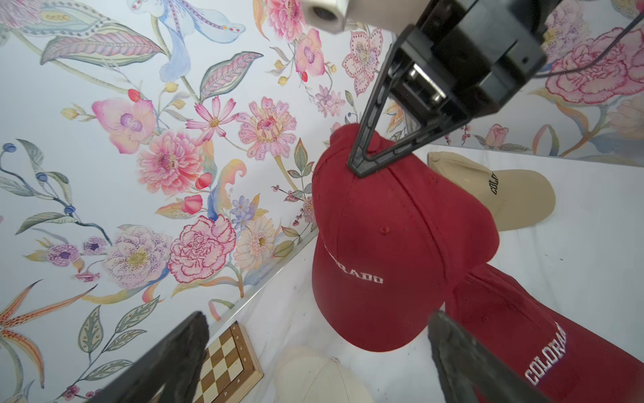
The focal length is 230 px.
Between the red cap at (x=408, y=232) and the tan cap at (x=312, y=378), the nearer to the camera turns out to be the red cap.
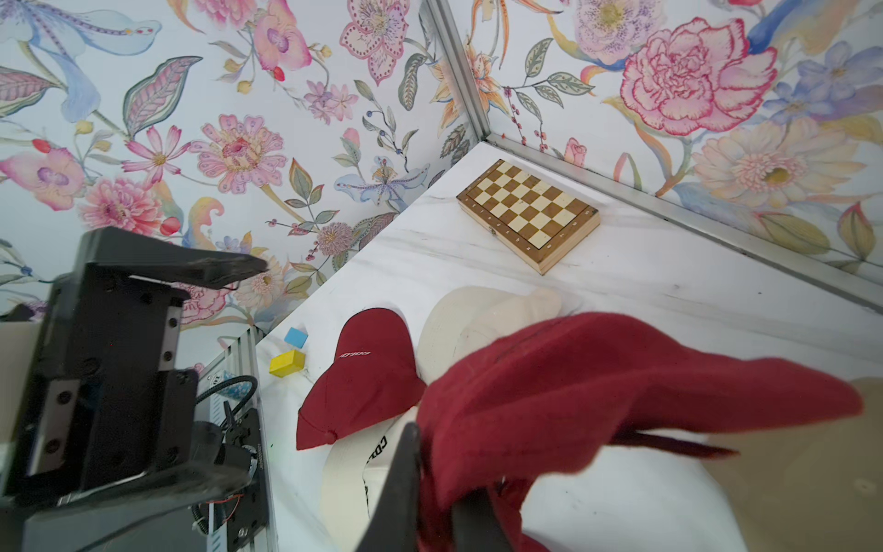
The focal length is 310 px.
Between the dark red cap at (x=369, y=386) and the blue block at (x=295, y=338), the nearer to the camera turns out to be the dark red cap.
